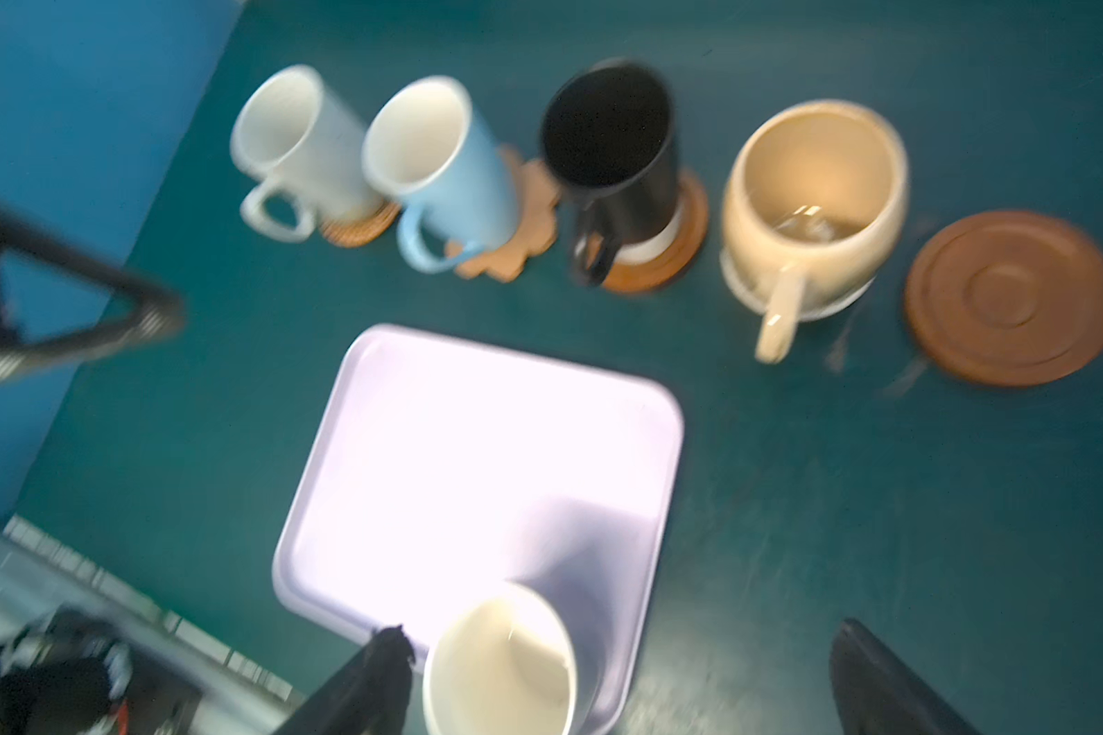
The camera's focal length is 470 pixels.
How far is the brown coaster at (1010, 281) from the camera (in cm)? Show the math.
Actual span ≈ 10.9 cm
Opposite edges: (1012, 211), (1012, 385)
Apparent span = 385 − 211 = 174 px
Depth = focal length × actual span ÷ apparent span = 470 × 10.9 ÷ 174 = 29.4 cm
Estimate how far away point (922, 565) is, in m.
0.278
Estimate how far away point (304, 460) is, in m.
0.421
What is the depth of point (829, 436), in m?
0.309
